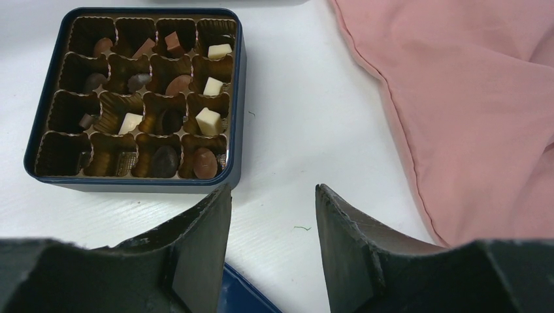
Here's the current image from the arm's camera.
Question: Compute the distance along the gripper's forward axis from the finger tips to the pink cloth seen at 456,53. In inches, please. No need to be exact.
Answer: 8 inches in the pointing direction.

Question: How far does the hand need to go straight ahead to be even with the chocolate seen at 204,162 in inches? No need to be exact.
Answer: About 4 inches, forward only.

Question: Should the jaws be shifted right to match up with the chocolate seen at 204,162? (Y/N)
Answer: N

Question: What's the sideways correction so the jaws line up with the pink cloth in inches? No need to be exact.
Answer: Roughly 8 inches right.

